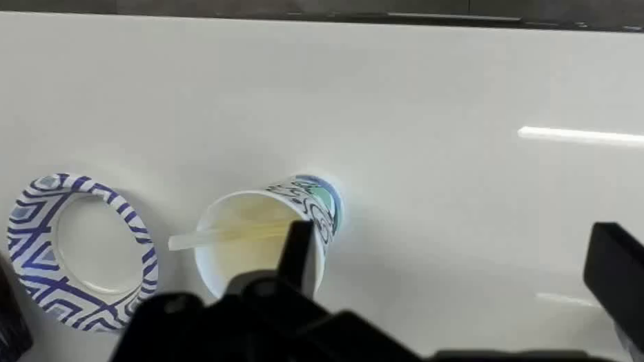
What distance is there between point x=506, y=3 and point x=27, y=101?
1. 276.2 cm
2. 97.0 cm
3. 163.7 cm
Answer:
2
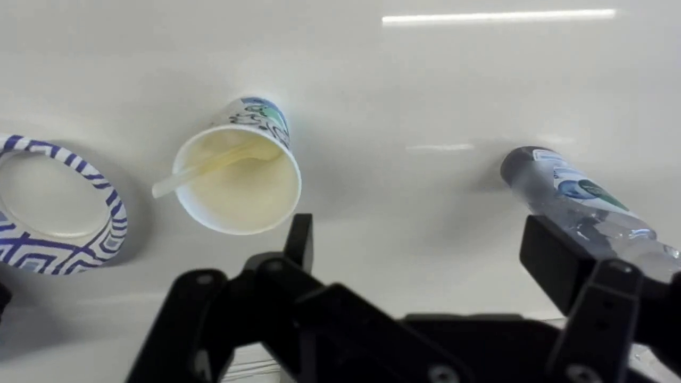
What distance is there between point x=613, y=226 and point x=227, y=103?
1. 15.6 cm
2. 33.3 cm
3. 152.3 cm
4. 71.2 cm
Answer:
2
